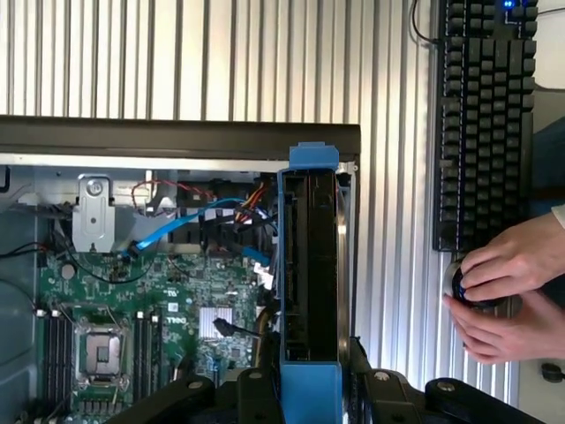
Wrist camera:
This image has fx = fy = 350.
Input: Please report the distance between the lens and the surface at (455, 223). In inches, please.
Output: The depth is 19 in.
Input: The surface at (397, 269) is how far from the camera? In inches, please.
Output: I'd estimate 20 in.
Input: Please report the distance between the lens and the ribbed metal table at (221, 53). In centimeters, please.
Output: About 50 cm from the camera.
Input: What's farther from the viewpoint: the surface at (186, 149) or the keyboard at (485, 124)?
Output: The keyboard at (485, 124) is the farther one.
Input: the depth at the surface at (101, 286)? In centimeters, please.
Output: It's about 48 cm away.
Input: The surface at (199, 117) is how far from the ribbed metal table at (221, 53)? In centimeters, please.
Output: That's roughly 10 cm.
